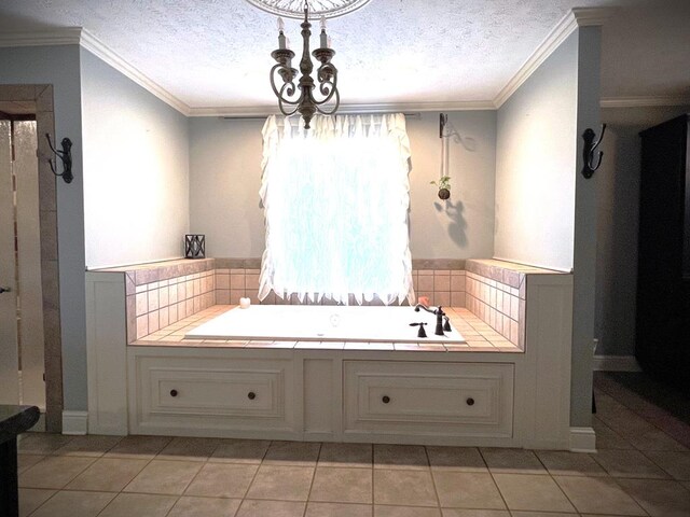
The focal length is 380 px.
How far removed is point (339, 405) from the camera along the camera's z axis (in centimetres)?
206

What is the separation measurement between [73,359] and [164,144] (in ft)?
5.20

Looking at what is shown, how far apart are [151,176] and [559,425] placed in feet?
9.67

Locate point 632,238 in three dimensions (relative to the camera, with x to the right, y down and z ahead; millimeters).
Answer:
(2328, -162, 3105)

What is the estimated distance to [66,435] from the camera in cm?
213

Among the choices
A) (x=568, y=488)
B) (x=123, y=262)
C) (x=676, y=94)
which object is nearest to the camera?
(x=568, y=488)

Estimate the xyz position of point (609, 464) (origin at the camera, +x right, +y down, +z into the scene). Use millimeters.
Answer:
(1297, 1012, 1878)

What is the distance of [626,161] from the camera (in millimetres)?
3086

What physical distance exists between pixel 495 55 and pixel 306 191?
1.54 m

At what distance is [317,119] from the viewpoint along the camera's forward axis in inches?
116

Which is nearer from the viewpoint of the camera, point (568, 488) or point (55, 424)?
point (568, 488)

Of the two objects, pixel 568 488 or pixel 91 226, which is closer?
pixel 568 488

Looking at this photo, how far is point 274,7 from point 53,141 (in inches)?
54.8

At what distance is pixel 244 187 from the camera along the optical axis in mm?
3141

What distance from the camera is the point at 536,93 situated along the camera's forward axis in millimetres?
2314

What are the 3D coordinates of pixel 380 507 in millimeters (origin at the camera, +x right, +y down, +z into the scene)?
(144, 1028, 1578)

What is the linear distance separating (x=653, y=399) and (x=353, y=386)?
222 cm

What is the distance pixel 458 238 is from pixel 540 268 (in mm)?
919

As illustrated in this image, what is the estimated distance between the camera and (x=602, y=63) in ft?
7.84

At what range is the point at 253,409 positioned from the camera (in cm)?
210

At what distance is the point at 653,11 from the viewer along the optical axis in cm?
184

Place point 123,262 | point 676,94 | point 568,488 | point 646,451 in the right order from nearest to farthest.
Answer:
point 568,488 → point 646,451 → point 123,262 → point 676,94

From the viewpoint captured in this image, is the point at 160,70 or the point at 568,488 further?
the point at 160,70
